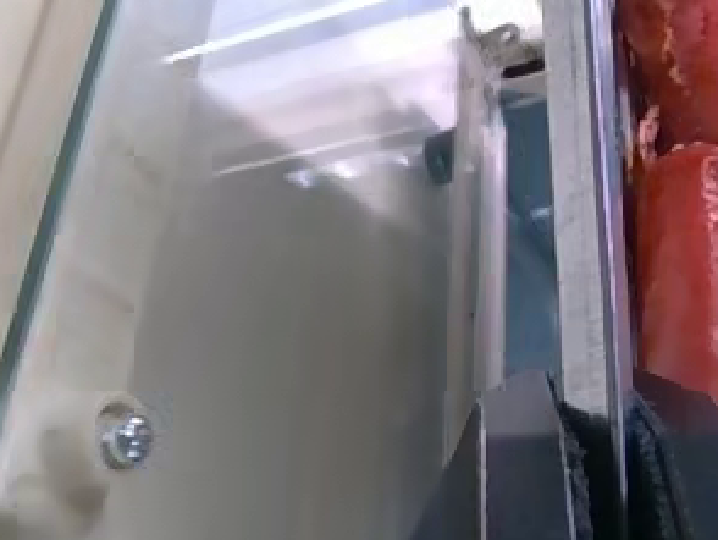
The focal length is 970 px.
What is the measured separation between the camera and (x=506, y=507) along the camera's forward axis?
6.7 cm

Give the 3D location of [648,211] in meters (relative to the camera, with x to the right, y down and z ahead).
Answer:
(0.032, -0.007, 0.106)

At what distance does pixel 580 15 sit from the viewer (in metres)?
0.104

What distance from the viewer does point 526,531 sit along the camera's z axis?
0.064 meters

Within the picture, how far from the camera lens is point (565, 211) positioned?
3.64 inches

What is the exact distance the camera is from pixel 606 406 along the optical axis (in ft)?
0.256

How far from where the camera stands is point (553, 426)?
0.076 m

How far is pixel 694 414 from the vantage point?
0.251ft

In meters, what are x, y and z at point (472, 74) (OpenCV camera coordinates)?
(0.037, -0.062, 0.313)

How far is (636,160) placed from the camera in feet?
0.377

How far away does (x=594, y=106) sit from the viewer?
9.8cm

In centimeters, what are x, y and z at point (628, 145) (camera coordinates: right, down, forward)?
(3.3, -1.5, 11.6)
